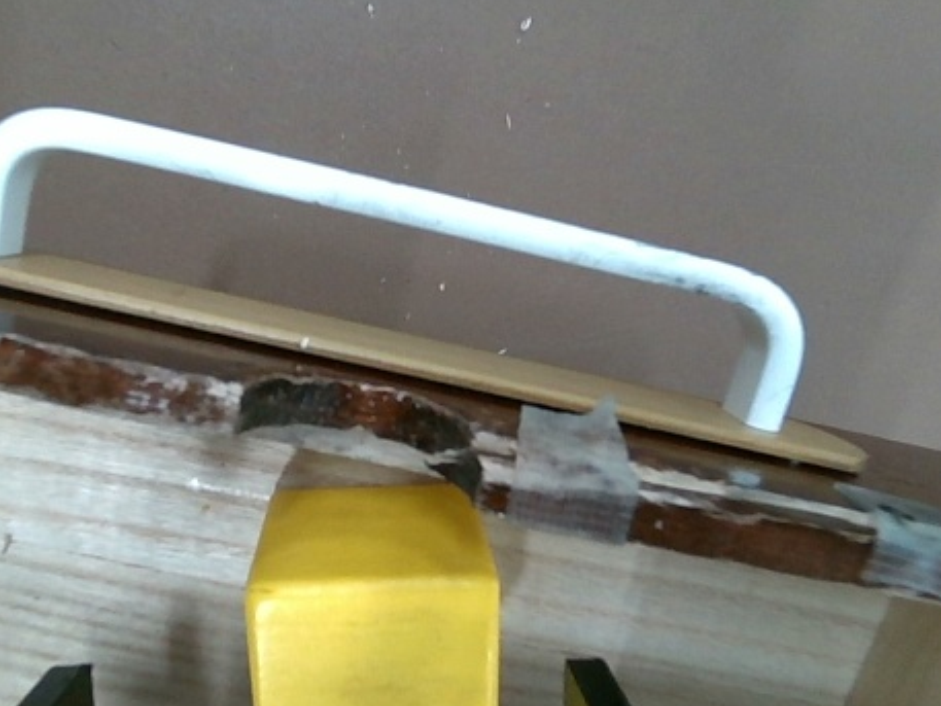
Operator: Someone wants to drag the yellow block at [371, 589] to the handle. Do they drag it right or left in the picture?
[1] right
[2] left
Robot: [2]
Operator: In the image, to move the handle to the yellow block at [371, 589], is the direction down or up?
[1] up
[2] down
Robot: [2]
